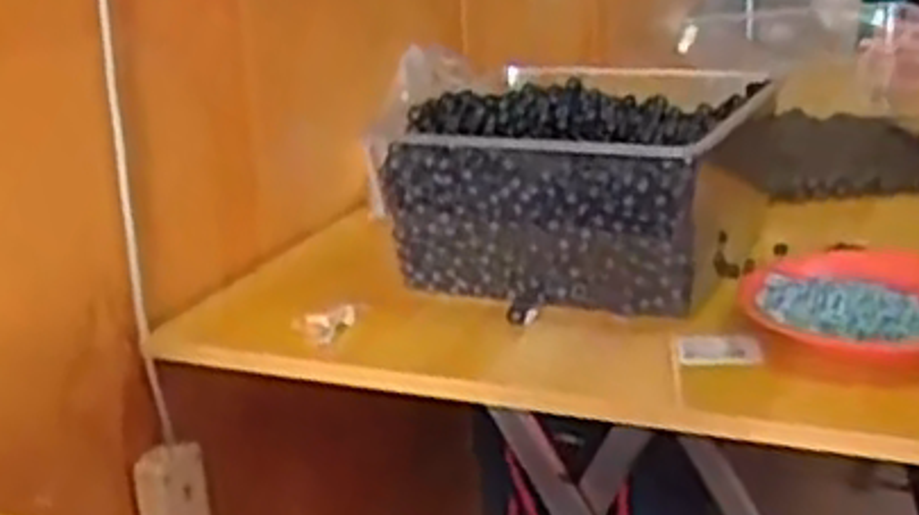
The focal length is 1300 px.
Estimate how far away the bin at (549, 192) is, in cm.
115.3
